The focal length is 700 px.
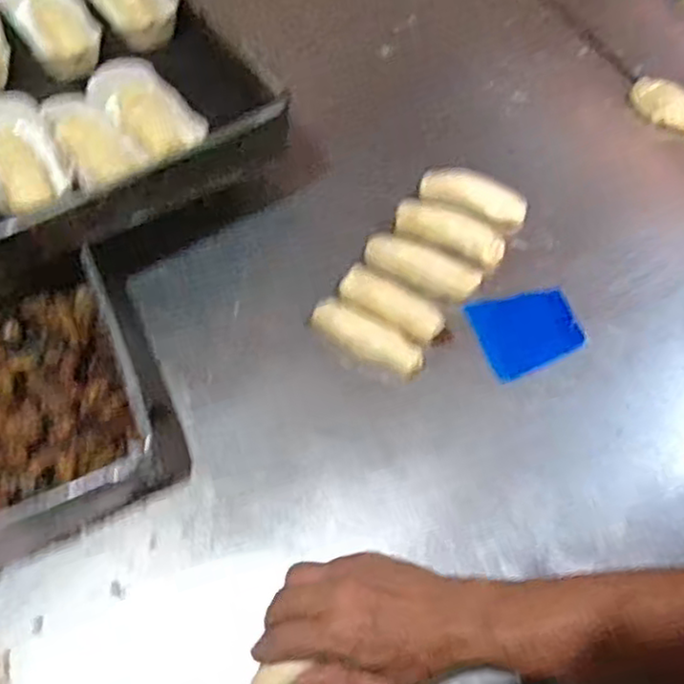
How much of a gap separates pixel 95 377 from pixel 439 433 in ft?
0.946

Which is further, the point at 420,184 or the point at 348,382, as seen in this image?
the point at 420,184

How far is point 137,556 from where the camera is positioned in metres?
0.532

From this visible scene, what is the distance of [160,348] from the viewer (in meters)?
0.614

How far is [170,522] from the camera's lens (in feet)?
1.783

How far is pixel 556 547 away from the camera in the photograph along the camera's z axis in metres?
0.524

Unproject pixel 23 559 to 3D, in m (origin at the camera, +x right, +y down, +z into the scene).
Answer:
(-0.241, 0.164, 0.527)

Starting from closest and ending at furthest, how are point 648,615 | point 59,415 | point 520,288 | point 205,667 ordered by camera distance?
point 648,615
point 205,667
point 59,415
point 520,288

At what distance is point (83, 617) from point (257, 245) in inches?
13.29

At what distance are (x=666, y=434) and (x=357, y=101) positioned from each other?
1.524 feet

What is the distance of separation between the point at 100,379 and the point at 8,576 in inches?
6.40

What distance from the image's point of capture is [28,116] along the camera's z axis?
0.636 meters

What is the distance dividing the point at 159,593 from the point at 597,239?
1.584 ft

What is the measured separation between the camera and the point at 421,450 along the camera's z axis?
560mm

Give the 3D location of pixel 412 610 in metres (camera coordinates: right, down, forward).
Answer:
(0.040, 0.154, 0.400)

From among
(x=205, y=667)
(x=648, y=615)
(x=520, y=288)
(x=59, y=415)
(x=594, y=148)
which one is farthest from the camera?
(x=594, y=148)

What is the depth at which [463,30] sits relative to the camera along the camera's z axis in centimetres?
83.0

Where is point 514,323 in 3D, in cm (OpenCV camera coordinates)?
(15.3, -1.6, 61.8)

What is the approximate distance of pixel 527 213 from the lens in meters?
0.666

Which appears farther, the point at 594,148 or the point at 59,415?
the point at 594,148

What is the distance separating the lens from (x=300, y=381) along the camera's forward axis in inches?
23.35

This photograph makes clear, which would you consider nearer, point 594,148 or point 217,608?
point 217,608

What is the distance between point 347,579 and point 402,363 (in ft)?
0.695
